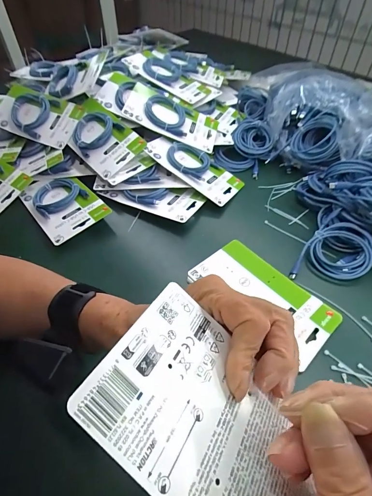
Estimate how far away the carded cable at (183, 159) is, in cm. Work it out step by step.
Endpoints: (153, 140), (233, 196)
True size ≈ 17.8 cm
Size in the image = √((233 − 153)² + (196 − 140)²) = 98 px
Focal length ≈ 300 px
Distance = focal length × true size ÷ size in the image = 300 × 17.8 ÷ 98 = 54.5 cm
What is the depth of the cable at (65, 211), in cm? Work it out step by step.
Endpoints: (32, 183), (72, 238)
True size ≈ 11.5 cm
Size in the image = √((72 − 32)² + (238 − 183)²) = 68 px
Distance = focal length × true size ÷ size in the image = 300 × 11.5 ÷ 68 = 50.7 cm
